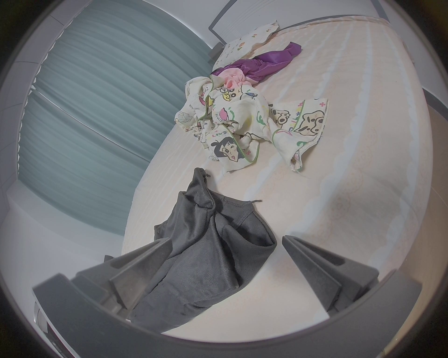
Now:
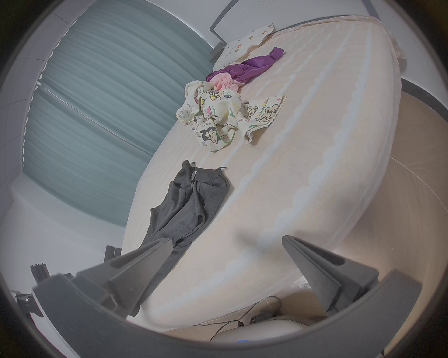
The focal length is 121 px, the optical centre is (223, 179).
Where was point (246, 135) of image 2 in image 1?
[294, 157]
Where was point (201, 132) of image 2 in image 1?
[214, 145]
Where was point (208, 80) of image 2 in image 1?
[215, 75]
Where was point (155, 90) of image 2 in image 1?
[152, 92]
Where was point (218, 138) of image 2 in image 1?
[240, 155]
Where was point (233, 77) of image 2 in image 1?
[245, 74]
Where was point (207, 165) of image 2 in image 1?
[223, 190]
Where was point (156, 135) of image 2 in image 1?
[153, 141]
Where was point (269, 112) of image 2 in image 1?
[310, 120]
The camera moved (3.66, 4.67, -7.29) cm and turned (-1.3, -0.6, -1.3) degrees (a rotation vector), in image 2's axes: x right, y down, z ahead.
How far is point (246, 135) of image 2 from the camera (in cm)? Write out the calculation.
In image 1: (294, 157)
Lens distortion: too large to triangulate
Depth by eye ≈ 18.3 cm
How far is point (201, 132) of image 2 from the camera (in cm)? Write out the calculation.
In image 1: (214, 145)
Lens distortion: small
Corrected for the turn = (214, 145) rotated by (1.3, 0.6, 1.3) degrees = (216, 142)
Parallax in x = 216 − 201 = 15 px
Pixels from centre = 216 − 223 = -7 px
Depth = (focal length × move right − pixels from centre × move ahead) ÷ parallax = (121 × 3.66 − (-7) × (-7.29)) ÷ 15 = (442.86 − 51.03) ÷ 15 = 391.83 ÷ 15 = 26.1 cm
